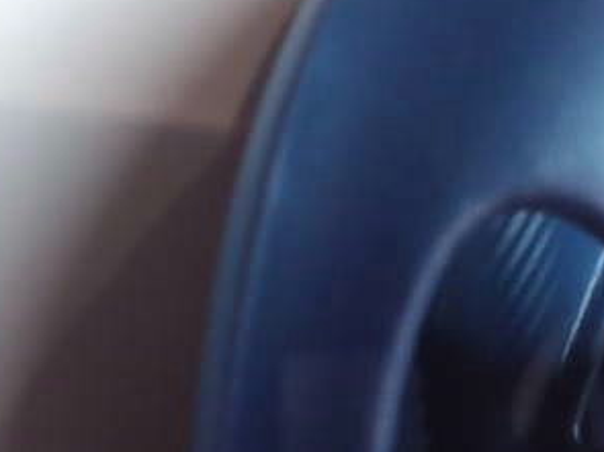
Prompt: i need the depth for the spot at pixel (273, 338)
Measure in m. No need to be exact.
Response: It's about 0.09 m away.

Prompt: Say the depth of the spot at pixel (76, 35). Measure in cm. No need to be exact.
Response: Somewhere near 13 cm.

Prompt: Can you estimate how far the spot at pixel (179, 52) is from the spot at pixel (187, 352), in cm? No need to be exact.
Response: I'd say 4 cm.

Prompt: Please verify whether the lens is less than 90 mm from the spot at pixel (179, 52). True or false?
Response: False

